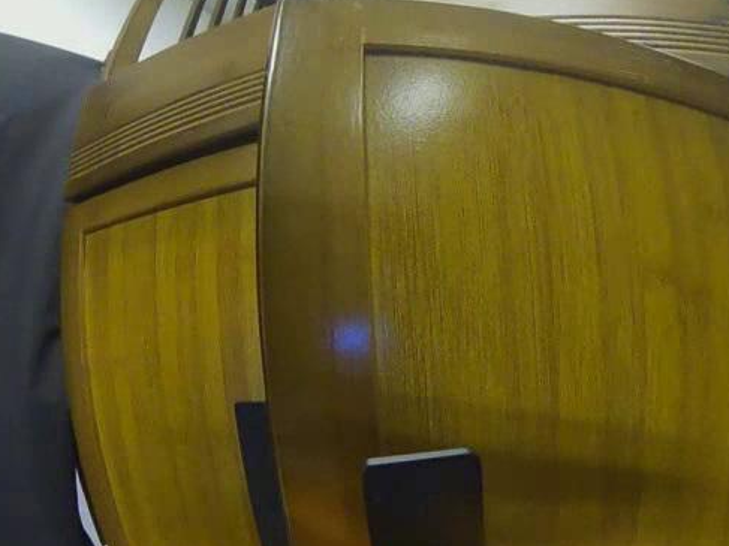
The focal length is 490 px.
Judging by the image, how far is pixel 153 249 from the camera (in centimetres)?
25.5

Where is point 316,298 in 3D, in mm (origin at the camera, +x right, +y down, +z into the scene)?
(-14, 8, 142)

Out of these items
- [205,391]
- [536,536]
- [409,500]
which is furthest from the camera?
[205,391]

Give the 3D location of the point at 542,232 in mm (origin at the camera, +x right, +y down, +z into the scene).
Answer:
(60, -17, 157)

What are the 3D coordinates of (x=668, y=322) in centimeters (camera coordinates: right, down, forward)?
(11.2, 1.6, 15.3)

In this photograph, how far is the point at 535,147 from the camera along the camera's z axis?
0.527 ft

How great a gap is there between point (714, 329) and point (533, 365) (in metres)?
0.081

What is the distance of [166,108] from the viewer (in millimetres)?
265

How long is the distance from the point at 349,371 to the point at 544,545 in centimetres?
10.4

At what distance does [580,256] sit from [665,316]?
43 millimetres

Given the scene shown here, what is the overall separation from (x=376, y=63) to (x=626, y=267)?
0.404ft

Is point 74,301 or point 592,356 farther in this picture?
point 74,301

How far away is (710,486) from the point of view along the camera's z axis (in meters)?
0.142

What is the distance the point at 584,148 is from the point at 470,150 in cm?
4.4

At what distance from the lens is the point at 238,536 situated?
0.223 metres

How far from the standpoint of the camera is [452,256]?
0.154 meters

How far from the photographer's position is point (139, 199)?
0.861ft

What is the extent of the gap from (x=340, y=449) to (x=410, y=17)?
0.581 ft

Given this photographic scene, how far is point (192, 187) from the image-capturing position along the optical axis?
24.9 cm

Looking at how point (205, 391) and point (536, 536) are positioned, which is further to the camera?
point (205, 391)

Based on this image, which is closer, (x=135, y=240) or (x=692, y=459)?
(x=692, y=459)

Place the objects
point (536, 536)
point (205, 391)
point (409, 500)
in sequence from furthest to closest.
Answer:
1. point (205, 391)
2. point (536, 536)
3. point (409, 500)

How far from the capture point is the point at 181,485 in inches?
9.36
